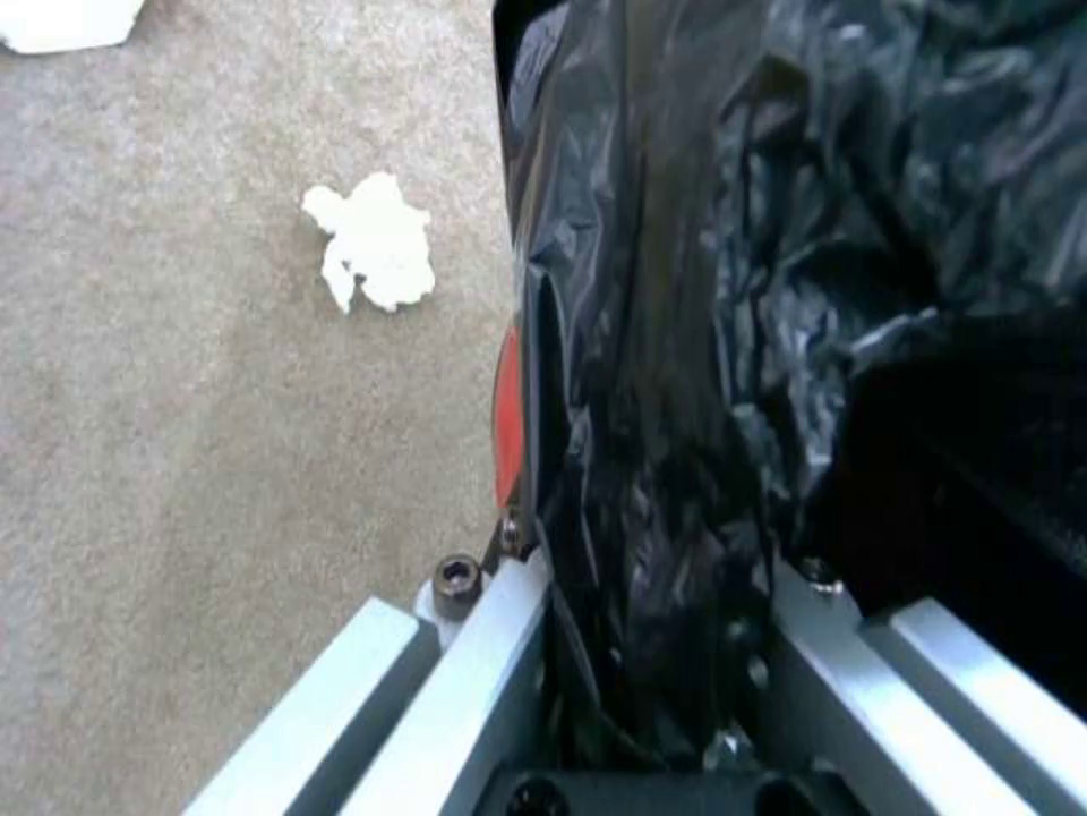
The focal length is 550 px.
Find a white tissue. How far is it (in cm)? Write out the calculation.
Position in the image: (379, 245)
Edge pixels: (324, 257), (424, 228)
Size in the image = √((424 - 324)² + (257 - 228)²) = 104 px
Physical size ≈ 7.1 cm
Distance = focal length · physical size / size in the image = 550 · 7.1 / 104 = 37.5 cm
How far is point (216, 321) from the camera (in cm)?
34.4
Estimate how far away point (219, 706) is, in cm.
29.0
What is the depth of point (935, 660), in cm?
9.6
